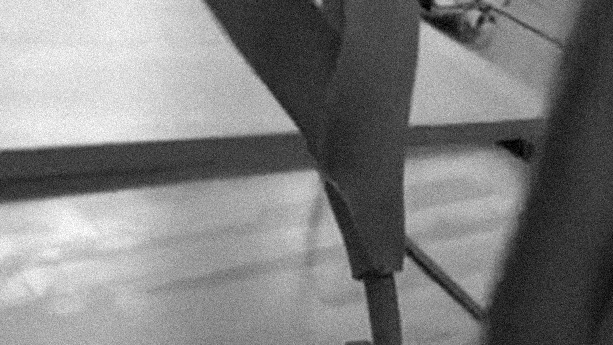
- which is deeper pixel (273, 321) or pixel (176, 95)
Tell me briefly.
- Pixel (273, 321) is the farther one.
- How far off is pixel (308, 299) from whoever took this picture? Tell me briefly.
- Around 44.0 centimetres.
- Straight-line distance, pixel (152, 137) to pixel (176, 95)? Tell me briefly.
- Roughly 4.1 centimetres in a straight line.
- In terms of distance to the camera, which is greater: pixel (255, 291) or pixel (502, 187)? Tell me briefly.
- Pixel (502, 187), I'd say.
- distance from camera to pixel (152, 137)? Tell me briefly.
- The camera is 27.1 centimetres from pixel (152, 137).
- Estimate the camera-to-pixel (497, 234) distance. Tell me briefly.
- Depth: 57.0 centimetres.
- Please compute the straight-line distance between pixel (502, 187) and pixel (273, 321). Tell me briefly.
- About 31.6 centimetres.
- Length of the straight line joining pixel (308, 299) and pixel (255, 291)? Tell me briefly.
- My estimate is 3.3 centimetres.
